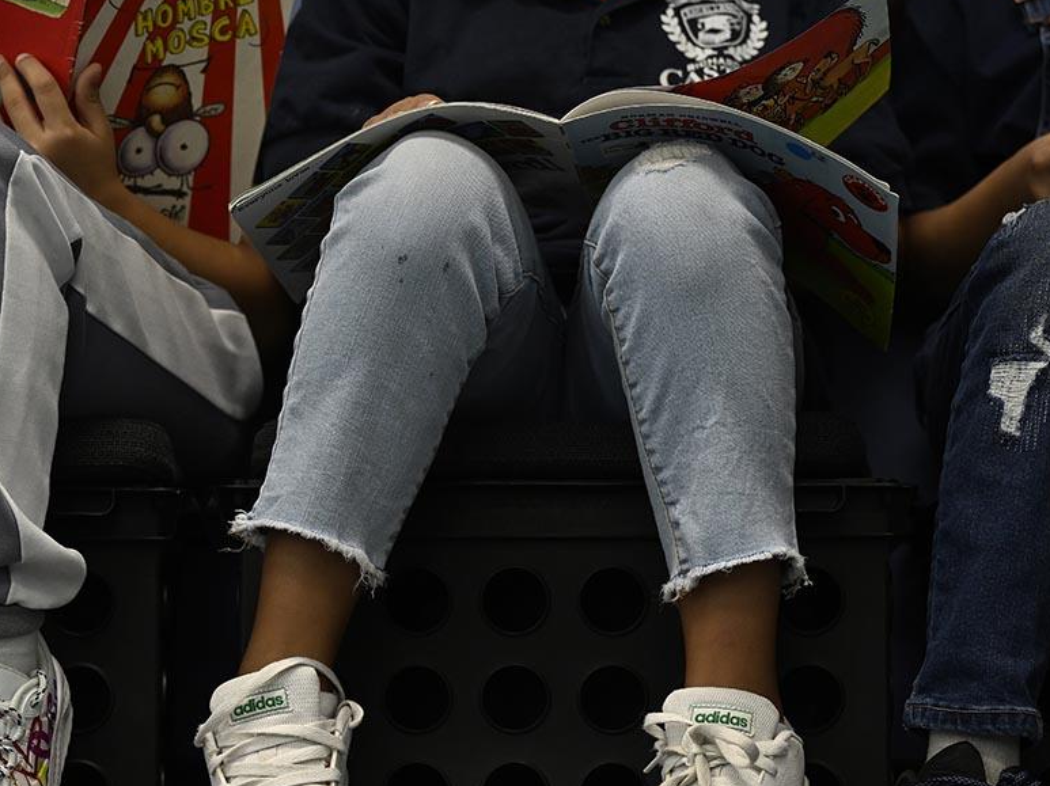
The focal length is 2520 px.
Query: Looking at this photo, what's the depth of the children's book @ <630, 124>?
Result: 134 centimeters
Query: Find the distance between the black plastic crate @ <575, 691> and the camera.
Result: 138 centimeters
